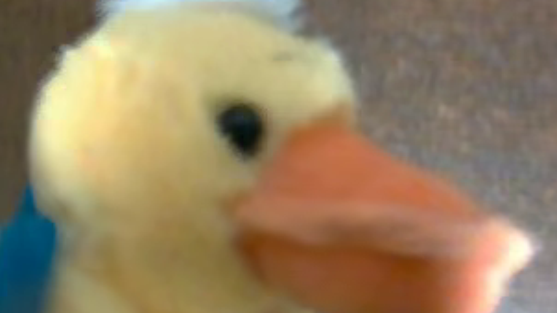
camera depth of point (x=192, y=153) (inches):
3
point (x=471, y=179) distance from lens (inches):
5
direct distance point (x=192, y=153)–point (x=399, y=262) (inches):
1
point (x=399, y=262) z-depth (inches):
3
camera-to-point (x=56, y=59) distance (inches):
5
